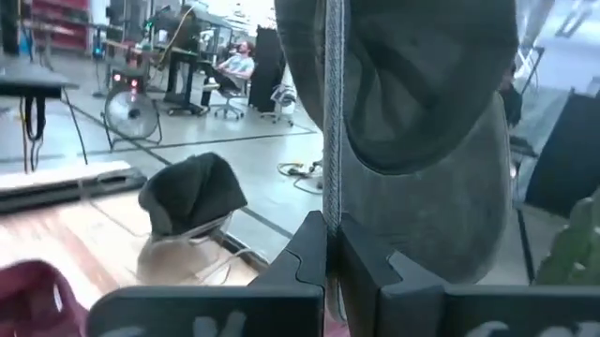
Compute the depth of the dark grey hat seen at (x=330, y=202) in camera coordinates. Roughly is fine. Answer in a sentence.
That's 0.1 meters.

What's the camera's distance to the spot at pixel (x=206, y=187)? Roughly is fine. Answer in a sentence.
It's 0.5 meters away.

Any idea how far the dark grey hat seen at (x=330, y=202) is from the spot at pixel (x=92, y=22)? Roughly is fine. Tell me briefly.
Around 5.4 meters, point to point.

